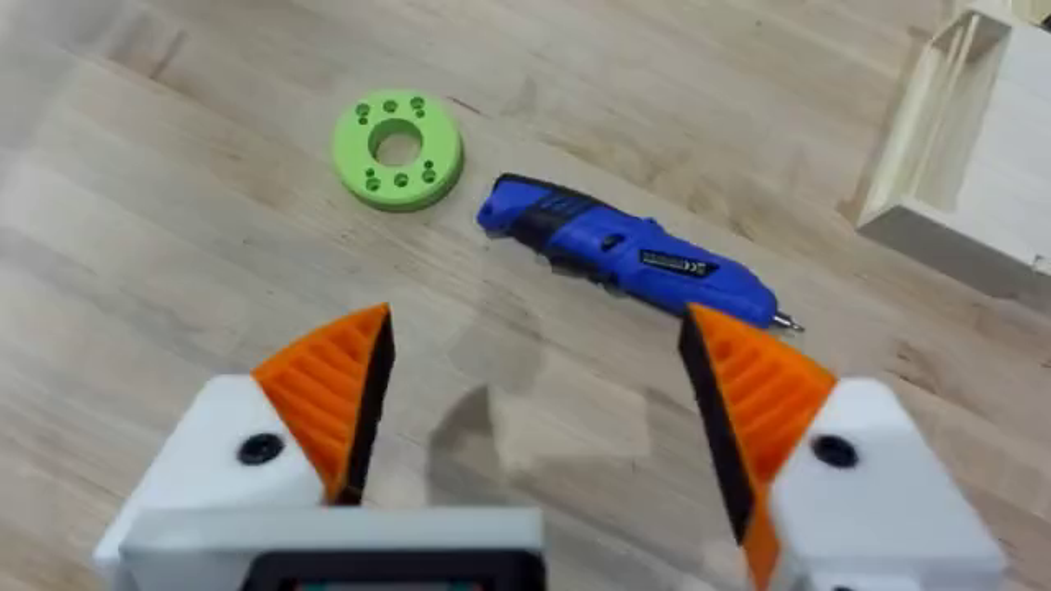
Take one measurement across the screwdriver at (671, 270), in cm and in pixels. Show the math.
Real span: about 20.5 cm
Opposite edges: (485, 200), (782, 312)
Apparent span = sqrt((782 - 485)^2 + (312 - 200)^2) = 317 px
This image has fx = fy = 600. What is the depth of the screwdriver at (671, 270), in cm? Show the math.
Depth = focal length * real span / apparent span = 600 * 20.5 / 317 = 38.8 cm
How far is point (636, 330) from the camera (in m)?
0.415
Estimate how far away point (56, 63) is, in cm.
44.2
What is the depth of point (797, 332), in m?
0.420
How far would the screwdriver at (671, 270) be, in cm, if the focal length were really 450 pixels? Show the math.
Depth = focal length * real span / apparent span = 450 * 20.5 / 317 = 29.1 cm
